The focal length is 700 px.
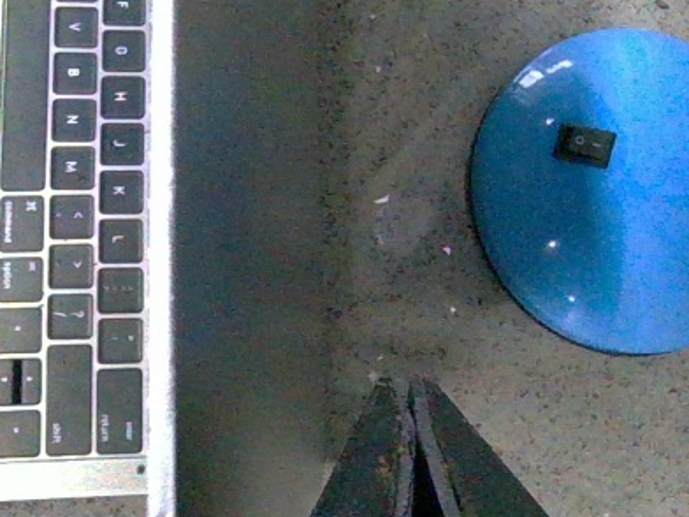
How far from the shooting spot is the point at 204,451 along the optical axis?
9.7 cm

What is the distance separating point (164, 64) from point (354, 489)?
2.24 inches

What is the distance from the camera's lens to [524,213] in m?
0.284

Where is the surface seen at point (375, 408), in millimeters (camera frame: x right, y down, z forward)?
(4, 19, 90)

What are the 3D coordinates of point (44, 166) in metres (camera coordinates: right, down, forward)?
(-0.117, -0.036, 0.269)

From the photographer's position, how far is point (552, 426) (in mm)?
294

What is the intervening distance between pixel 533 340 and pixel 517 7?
14.7cm

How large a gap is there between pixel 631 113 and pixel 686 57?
0.045 meters

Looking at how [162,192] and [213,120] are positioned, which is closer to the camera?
[162,192]

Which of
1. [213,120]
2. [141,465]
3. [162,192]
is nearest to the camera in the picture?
[162,192]

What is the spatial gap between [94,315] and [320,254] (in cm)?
9.0

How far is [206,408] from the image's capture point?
0.099 m

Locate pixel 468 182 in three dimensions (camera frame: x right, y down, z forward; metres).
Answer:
(0.053, -0.033, 0.299)

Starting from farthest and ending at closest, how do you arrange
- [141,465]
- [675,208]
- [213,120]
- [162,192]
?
[675,208], [141,465], [213,120], [162,192]

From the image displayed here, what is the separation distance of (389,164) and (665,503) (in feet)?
0.605

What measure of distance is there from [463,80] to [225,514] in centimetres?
24.0

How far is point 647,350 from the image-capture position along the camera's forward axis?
294 mm

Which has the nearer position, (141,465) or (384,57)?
(141,465)

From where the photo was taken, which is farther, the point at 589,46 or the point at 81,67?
the point at 589,46

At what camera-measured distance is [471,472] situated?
79 mm

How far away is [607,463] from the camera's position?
296 mm

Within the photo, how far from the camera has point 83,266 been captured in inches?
10.51

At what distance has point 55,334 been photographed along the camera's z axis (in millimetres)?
263
